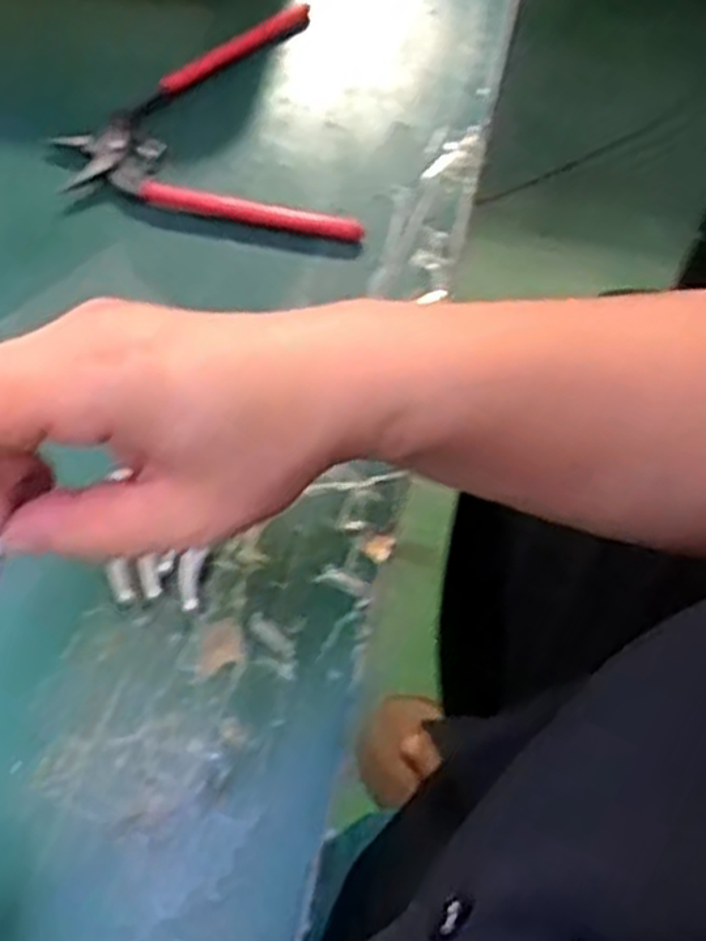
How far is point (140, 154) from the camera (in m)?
0.471
